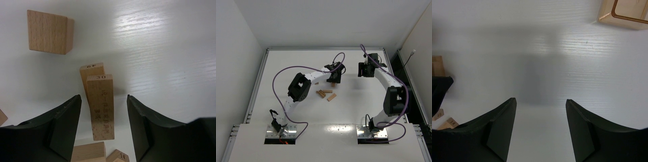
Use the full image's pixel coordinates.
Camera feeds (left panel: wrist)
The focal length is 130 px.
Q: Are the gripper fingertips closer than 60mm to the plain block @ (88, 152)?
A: no
